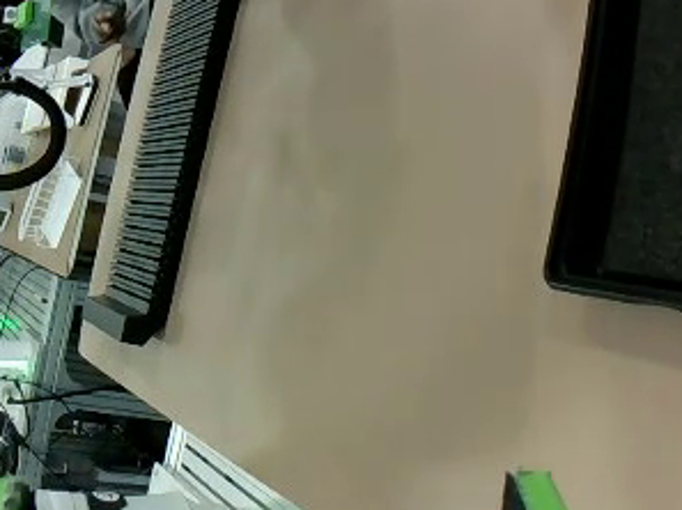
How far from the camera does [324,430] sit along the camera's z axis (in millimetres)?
603

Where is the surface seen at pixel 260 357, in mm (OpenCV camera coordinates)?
(-69, 89, 711)

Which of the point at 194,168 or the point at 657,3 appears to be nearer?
the point at 657,3

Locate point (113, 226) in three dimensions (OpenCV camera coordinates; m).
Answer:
(-0.308, -0.040, 1.092)

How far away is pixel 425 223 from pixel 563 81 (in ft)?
0.460

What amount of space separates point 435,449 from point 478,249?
126 millimetres

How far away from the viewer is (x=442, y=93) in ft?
1.858

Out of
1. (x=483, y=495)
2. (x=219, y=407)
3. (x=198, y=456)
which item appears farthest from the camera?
(x=198, y=456)

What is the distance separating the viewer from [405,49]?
2.021 ft

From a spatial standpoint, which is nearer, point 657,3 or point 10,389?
point 657,3

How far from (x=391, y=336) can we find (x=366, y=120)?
7.10 inches

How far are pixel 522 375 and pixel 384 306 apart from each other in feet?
0.475

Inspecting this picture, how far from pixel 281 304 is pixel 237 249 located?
113mm

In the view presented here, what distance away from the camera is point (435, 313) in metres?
0.528

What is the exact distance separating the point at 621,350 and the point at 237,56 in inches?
23.92

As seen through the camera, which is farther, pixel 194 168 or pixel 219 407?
pixel 194 168

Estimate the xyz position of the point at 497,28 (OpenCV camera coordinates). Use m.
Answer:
(0.105, -0.149, 0.528)

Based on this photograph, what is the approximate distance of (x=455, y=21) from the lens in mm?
568

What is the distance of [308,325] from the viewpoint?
65.4cm

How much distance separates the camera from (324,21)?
73.5 centimetres

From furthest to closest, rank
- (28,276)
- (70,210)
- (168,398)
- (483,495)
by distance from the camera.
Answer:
1. (28,276)
2. (70,210)
3. (168,398)
4. (483,495)

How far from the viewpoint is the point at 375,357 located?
0.573m

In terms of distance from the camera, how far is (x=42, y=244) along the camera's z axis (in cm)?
212.7
